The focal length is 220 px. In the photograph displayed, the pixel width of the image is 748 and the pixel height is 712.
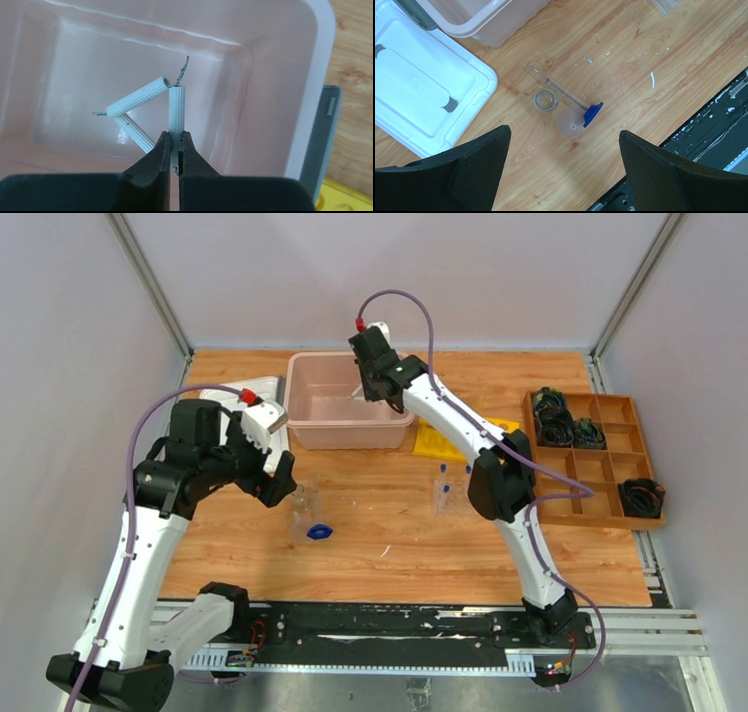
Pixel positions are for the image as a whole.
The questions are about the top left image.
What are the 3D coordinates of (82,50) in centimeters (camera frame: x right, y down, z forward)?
(-13.0, -6.9, 26.9)

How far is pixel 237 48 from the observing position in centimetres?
24.3

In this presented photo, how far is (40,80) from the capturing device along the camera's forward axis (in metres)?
0.264

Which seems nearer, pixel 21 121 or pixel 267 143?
pixel 267 143

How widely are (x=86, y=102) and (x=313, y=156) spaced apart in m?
0.252

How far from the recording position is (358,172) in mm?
289

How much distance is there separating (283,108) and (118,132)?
0.200 metres

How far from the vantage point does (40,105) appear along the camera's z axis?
269 mm

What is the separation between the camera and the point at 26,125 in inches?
10.42

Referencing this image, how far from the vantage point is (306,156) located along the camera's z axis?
160mm

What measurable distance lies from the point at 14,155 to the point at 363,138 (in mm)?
445

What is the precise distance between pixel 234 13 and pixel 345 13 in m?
0.204

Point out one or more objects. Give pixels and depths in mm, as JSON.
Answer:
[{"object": "pink tub", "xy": [276, 89], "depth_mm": 170}]

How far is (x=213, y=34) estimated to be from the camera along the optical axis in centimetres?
22.7

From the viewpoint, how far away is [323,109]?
15.7 centimetres

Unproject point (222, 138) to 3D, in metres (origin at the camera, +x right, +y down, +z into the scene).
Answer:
(0.046, 0.043, 0.277)

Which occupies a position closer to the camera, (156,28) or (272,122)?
(272,122)

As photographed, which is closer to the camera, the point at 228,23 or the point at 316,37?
the point at 316,37
